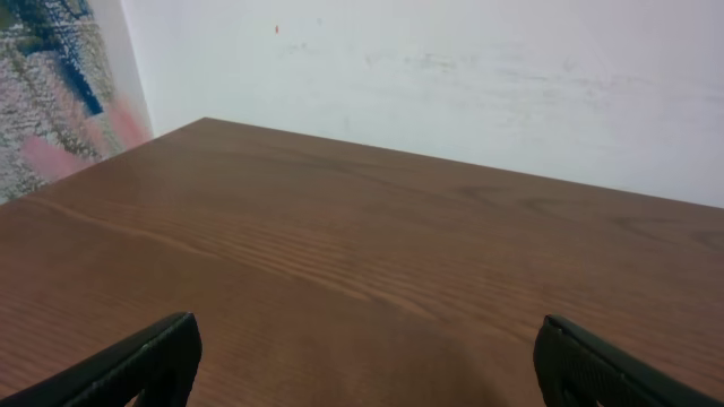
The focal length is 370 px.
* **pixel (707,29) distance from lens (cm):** 46.8
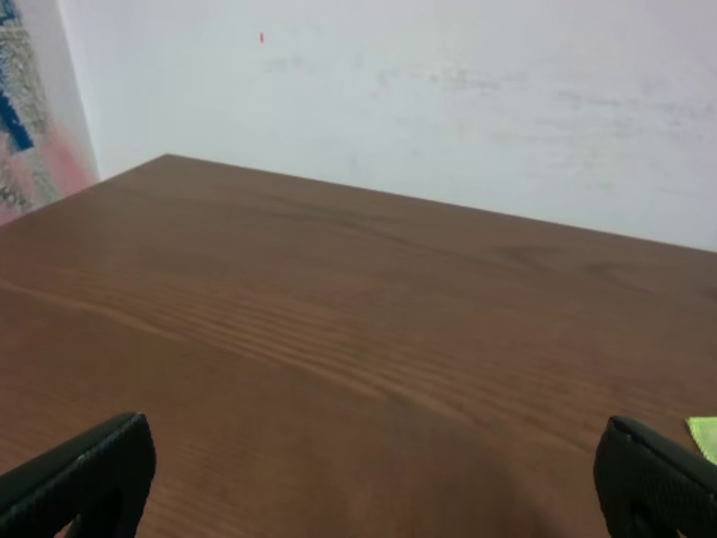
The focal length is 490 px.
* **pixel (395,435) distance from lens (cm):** 30.7
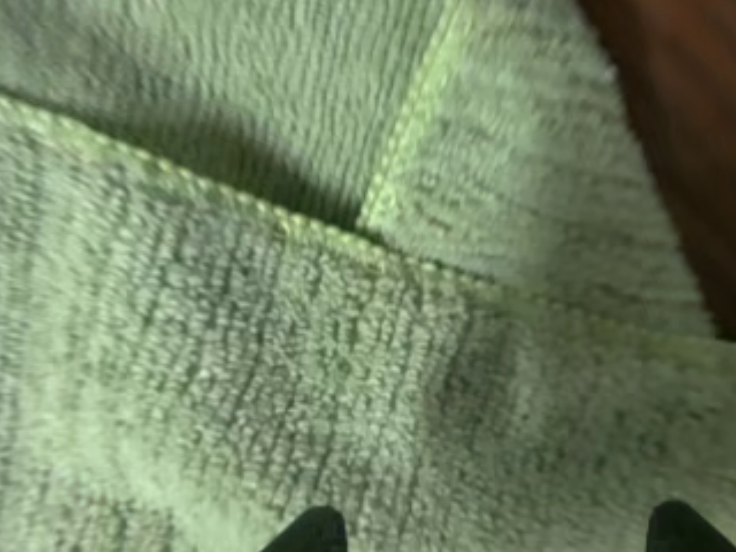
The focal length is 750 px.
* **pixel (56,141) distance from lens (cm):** 11.7
